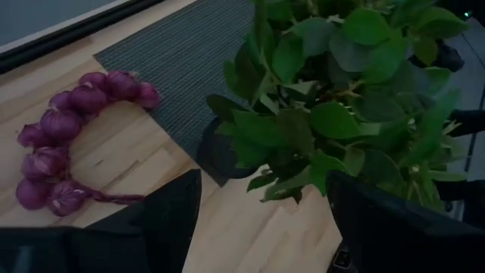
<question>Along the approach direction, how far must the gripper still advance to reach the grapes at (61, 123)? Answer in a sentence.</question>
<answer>The forward distance from the fingertips along the gripper's axis to the grapes at (61, 123) is 23.0 cm.</answer>
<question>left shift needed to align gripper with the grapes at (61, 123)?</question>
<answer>yes</answer>
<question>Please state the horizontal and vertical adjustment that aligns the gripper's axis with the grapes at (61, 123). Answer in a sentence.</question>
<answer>The in-plane displacement from the gripper axis to the grapes at (61, 123) amounts to 26.8 cm to the left and 4.0 cm down.</answer>
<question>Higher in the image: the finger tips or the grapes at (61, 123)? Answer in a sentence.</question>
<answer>The grapes at (61, 123) is higher in the image.</answer>
